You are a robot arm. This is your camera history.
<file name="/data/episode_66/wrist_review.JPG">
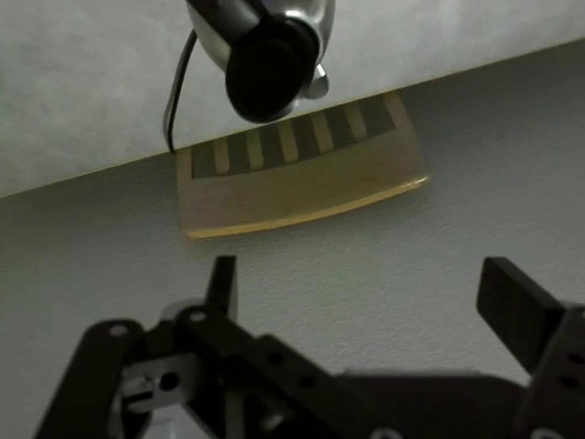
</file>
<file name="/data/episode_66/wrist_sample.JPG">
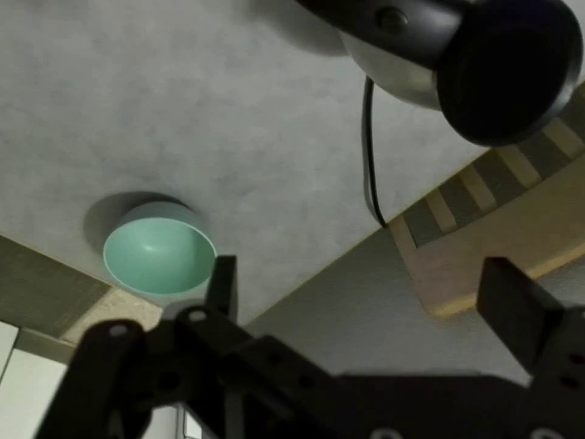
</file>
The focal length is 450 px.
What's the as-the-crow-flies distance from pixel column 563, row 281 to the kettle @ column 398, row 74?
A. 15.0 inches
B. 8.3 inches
A
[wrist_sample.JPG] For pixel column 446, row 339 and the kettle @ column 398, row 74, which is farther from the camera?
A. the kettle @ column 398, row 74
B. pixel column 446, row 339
B
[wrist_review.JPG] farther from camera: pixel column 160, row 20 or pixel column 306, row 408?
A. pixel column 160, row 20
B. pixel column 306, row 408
A
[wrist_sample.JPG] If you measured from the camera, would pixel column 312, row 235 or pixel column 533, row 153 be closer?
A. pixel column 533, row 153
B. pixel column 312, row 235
A
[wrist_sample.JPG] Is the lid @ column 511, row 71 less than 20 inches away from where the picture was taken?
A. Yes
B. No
A
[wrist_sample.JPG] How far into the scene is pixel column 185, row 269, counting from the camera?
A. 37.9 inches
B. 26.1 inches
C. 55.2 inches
B
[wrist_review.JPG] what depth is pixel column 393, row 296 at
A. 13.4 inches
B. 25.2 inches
B
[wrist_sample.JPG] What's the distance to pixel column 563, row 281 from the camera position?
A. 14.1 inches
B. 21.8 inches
B
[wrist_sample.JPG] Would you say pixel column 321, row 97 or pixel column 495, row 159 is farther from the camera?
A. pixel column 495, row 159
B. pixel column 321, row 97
A
